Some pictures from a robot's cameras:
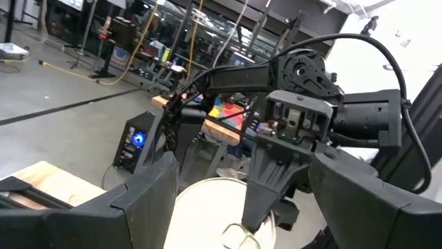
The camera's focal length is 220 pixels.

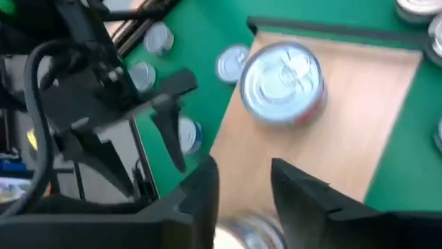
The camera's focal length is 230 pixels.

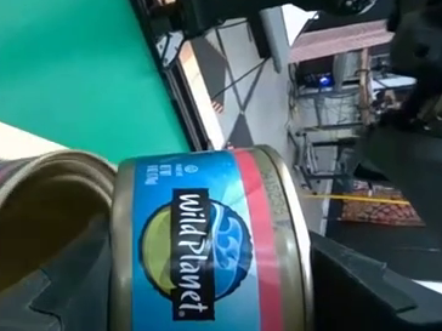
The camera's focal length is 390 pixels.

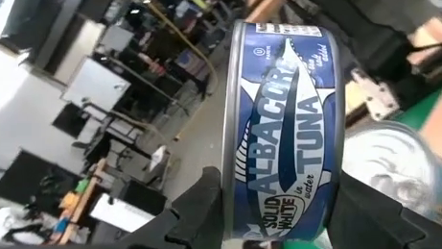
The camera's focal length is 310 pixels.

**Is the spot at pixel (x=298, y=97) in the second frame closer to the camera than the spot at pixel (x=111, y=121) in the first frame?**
yes

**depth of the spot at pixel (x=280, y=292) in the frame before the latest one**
0.09 m

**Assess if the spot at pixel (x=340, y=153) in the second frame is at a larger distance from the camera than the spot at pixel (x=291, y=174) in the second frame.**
yes

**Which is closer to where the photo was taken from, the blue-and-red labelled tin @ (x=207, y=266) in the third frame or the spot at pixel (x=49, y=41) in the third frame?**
the blue-and-red labelled tin @ (x=207, y=266) in the third frame

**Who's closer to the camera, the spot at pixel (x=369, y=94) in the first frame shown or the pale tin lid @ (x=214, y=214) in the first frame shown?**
the pale tin lid @ (x=214, y=214) in the first frame shown

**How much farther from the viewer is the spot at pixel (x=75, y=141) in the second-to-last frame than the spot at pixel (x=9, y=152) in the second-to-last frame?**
0.28 m

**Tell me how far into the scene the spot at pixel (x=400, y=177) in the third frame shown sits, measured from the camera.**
0.21 m

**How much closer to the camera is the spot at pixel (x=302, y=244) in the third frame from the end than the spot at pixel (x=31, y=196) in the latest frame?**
3.41 m

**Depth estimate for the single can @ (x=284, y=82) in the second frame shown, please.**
0.24 m

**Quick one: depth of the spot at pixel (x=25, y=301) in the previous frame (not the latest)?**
0.06 m

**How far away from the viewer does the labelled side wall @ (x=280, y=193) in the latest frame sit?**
0.09 m

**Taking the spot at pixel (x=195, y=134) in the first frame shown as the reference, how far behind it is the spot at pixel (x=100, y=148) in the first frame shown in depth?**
1.82 m

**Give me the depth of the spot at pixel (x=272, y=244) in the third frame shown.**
0.09 m

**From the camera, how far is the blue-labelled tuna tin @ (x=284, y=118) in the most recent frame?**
0.08 m

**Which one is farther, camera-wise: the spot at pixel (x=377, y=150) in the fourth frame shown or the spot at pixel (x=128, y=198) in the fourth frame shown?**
the spot at pixel (x=128, y=198) in the fourth frame shown

